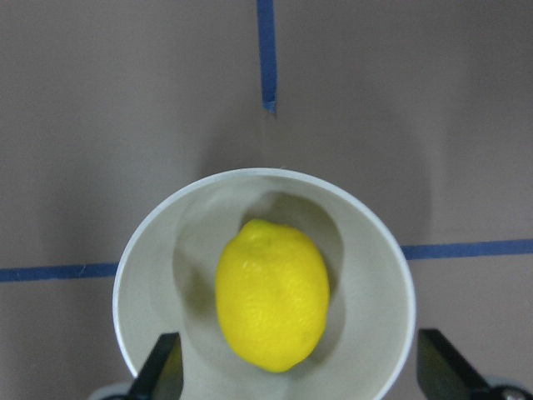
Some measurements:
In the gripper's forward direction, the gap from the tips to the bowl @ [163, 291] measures 7.1 cm.
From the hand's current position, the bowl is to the left.
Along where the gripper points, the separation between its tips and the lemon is 4.8 cm.
